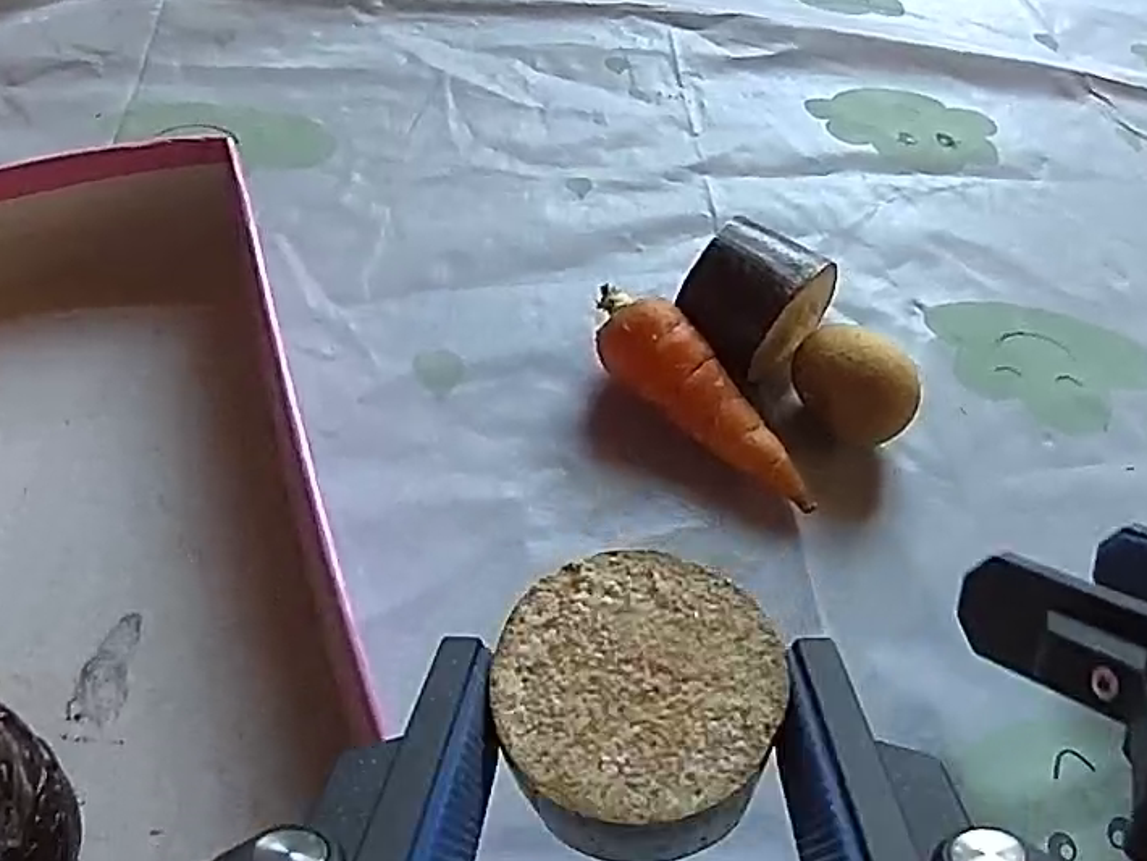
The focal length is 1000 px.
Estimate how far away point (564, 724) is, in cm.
10.9
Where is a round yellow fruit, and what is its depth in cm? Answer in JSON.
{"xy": [855, 382], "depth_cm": 20.5}
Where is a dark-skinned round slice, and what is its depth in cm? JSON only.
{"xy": [642, 680], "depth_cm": 11.2}
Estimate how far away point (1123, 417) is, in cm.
23.7
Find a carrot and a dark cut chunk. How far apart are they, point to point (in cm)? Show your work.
Carrot: at (701, 393), depth ≈ 20.4 cm
Dark cut chunk: at (750, 285), depth ≈ 20.9 cm
Difference in the image plane ≈ 2.5 cm
Depth difference = 20.9 − 20.4 = 0.5 cm
Distance = √(difference in the image plane² + depth difference²) = √(2.5² + 0.5²) = 2.5 cm
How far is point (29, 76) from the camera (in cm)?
25.2
